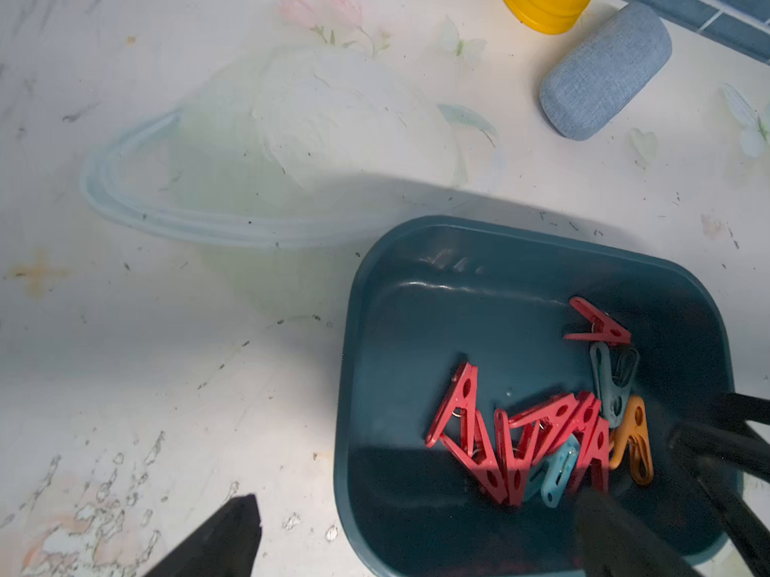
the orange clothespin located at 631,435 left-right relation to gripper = right
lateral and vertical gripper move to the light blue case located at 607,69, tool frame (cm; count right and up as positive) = +15.4, +12.3
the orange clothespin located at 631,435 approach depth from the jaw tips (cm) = 12.1
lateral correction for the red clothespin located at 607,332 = right
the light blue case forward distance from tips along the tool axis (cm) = 26.3
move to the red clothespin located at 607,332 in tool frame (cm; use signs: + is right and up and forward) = +14.5, -4.7, +15.9
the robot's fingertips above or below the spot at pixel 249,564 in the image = above
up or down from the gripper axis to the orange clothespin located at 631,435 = down
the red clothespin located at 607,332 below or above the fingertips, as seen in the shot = above
